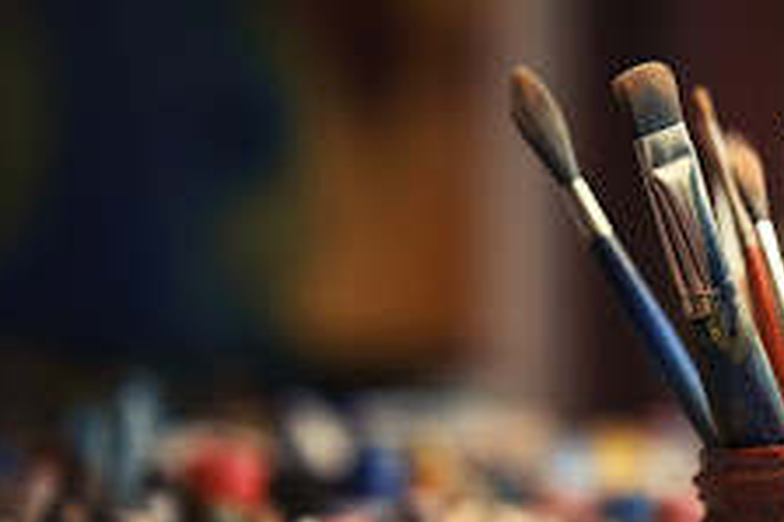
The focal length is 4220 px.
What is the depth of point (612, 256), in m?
1.007
